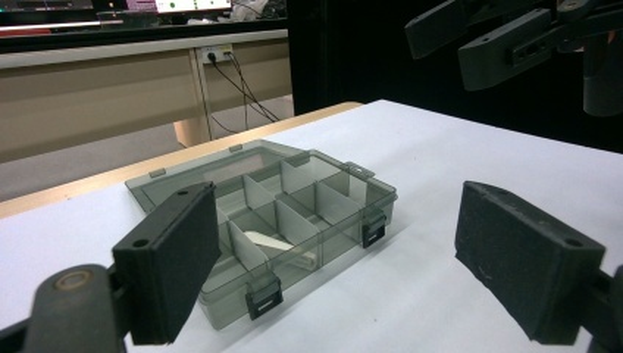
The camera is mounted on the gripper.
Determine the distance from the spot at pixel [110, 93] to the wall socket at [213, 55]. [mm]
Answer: 493mm
